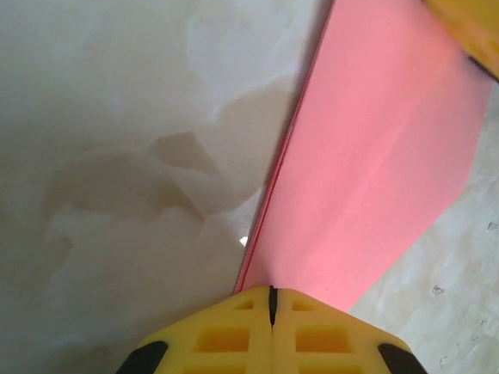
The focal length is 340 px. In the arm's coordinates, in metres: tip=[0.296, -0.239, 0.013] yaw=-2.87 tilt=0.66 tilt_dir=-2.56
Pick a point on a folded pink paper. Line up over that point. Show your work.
Folded pink paper: pixel (378, 164)
Where the gripper would land: (267, 302)
Error right in the picture: about 0.044 m
Error up in the picture: about 0.034 m
Picture right, in the arm's axes = (cos(yaw), sin(yaw)) = (cos(-2.87), sin(-2.87)) = (-0.963, -0.268)
Picture up, in the arm's axes = (-sin(yaw), cos(yaw)) = (0.268, -0.963)
Move = error right * picture right + error up * picture up = 0.044 * (-0.963, -0.268) + 0.034 * (0.268, -0.963) = (-0.033, -0.045) m
New position = tip + move = (0.296, -0.239) + (-0.033, -0.045) = (0.263, -0.284) m
Length of the move = sqrt((-0.033)^2 + (-0.045)^2) = 0.056 m
Lined up before moving (within 0.02 m)? 0.056 >= 0.02, so no
